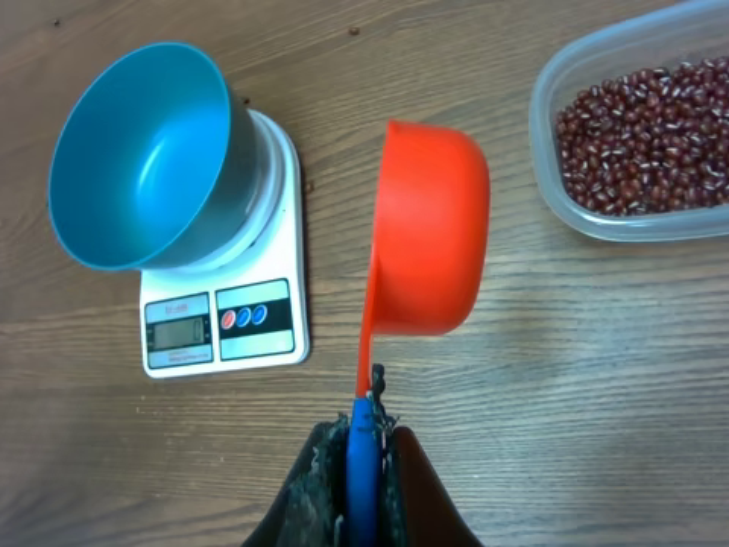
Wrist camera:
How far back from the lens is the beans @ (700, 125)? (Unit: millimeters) 255 mm
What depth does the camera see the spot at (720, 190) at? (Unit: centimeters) 24.5 cm
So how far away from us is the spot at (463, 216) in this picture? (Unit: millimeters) 116 mm
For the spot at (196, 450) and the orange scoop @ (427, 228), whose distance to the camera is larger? the spot at (196, 450)
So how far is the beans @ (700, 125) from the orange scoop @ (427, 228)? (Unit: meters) 0.227 m
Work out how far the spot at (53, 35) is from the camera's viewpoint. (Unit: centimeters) 60.4 cm
